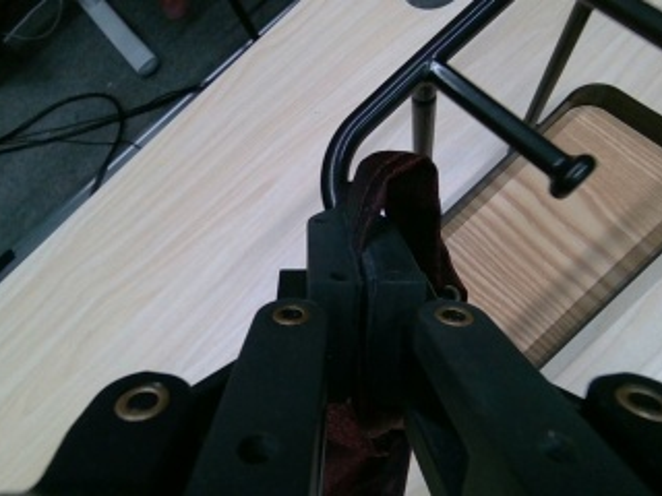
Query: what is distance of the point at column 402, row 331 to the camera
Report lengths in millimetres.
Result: 85
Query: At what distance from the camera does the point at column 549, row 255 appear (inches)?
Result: 10.9
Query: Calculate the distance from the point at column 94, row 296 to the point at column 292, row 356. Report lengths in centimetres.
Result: 34.0
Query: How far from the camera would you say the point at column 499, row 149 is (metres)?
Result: 0.313
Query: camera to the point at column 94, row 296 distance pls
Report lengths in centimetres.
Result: 35.2
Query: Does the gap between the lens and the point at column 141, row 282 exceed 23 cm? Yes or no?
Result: Yes
